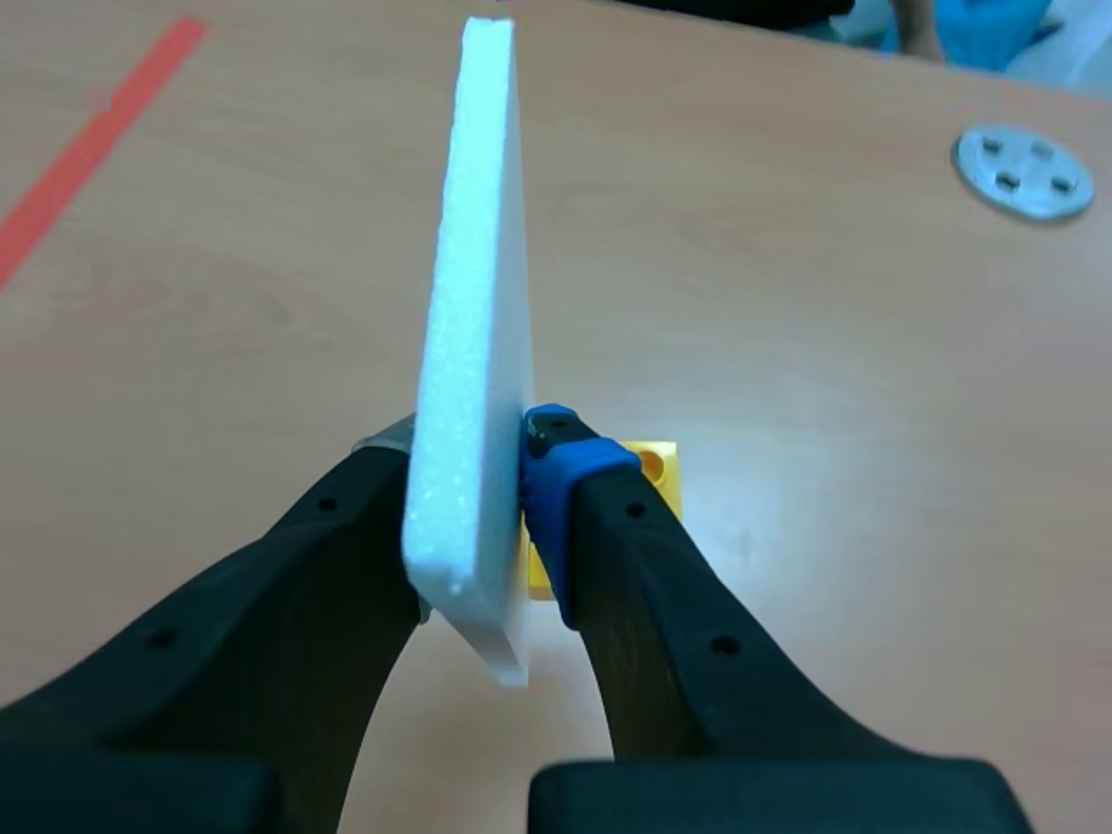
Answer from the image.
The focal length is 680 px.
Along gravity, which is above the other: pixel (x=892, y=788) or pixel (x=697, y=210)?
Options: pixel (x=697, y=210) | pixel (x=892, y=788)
pixel (x=892, y=788)
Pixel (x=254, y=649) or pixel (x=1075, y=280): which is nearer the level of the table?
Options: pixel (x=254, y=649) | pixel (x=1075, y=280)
pixel (x=1075, y=280)
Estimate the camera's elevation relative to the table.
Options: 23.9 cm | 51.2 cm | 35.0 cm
23.9 cm
